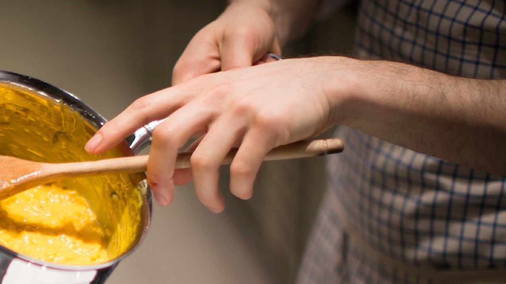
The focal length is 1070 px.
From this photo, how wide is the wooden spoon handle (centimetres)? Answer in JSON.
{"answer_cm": 1.0}

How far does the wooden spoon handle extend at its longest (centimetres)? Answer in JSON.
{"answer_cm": 22.4}

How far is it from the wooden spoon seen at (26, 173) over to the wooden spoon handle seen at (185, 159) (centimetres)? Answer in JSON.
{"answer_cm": 11.8}

